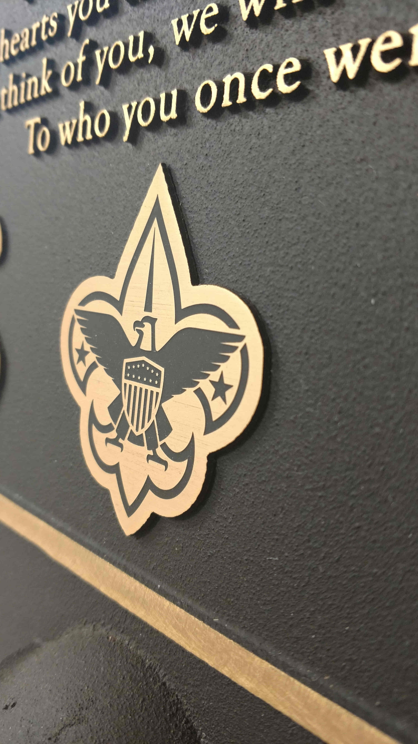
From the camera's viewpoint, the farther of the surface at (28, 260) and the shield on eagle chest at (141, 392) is the surface at (28, 260).
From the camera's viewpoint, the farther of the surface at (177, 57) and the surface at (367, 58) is the surface at (177, 57).
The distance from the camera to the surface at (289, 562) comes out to 11.1 centimetres.
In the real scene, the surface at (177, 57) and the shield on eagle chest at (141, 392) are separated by 6.6 centimetres, point to point.
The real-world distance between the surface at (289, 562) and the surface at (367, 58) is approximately 8.1 centimetres.
